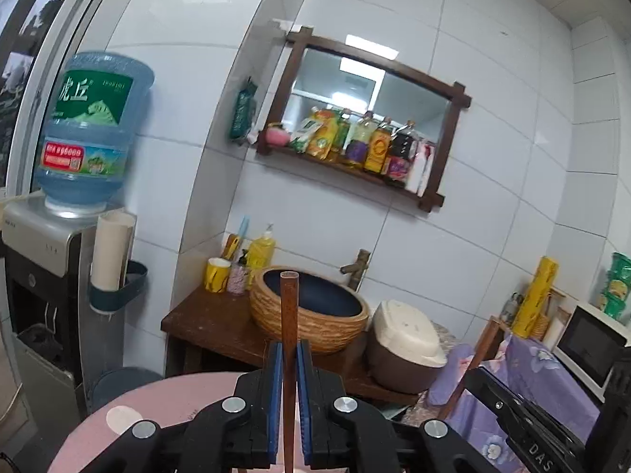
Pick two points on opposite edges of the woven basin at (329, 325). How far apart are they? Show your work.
Actual size: about 34.0 cm
Edge pixels: (250, 290), (362, 329)
Apparent size = sqrt((362 - 250)^2 + (329 - 290)^2) = 119 px
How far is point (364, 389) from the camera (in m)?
0.744
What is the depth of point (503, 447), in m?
0.685
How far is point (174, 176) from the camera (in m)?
0.702
